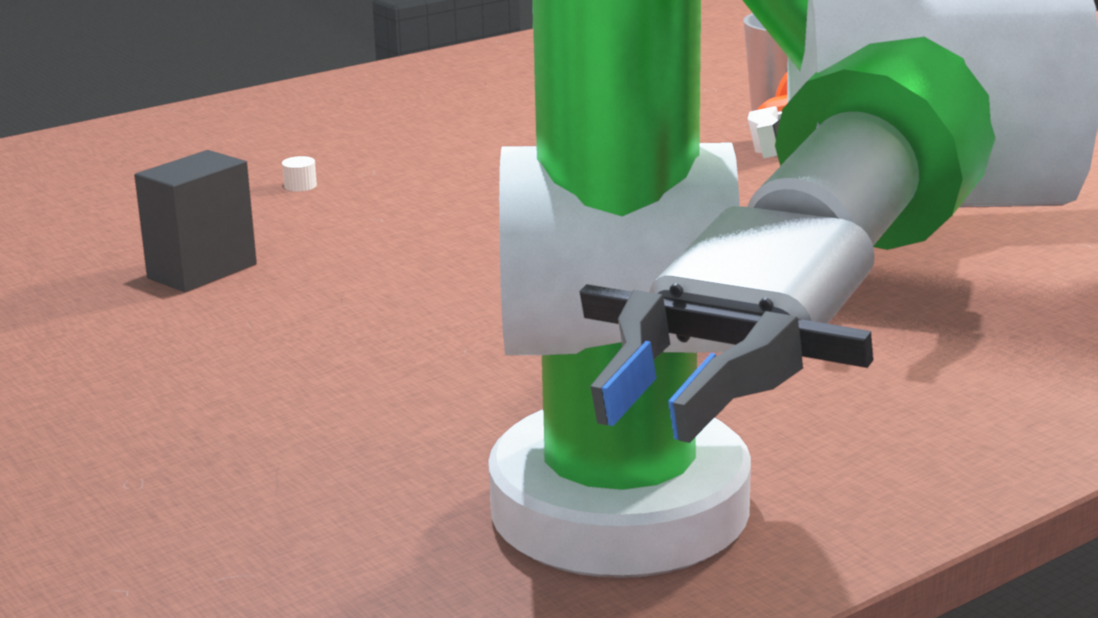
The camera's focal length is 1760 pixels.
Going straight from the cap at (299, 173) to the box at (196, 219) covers 0.2 m.
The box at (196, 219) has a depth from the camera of 1.2 m.
